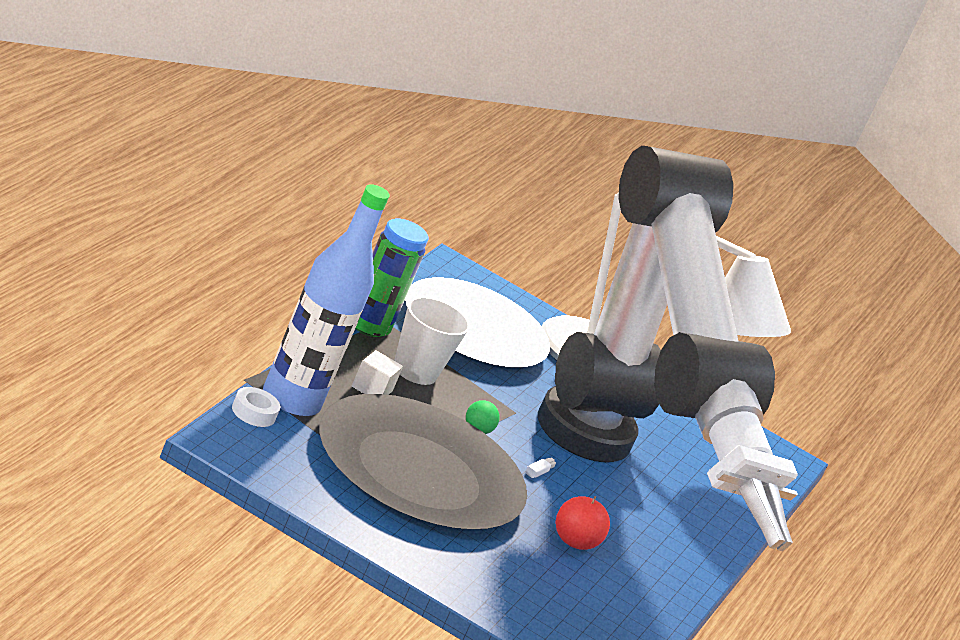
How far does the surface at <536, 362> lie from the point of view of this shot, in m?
3.81 m.
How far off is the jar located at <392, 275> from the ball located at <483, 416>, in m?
Roughly 0.23 m.
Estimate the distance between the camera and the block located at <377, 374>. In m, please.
The camera is 3.60 m from the block located at <377, 374>.
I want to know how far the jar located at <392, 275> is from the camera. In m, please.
About 3.69 m.
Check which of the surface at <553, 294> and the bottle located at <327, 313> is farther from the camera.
The surface at <553, 294>.
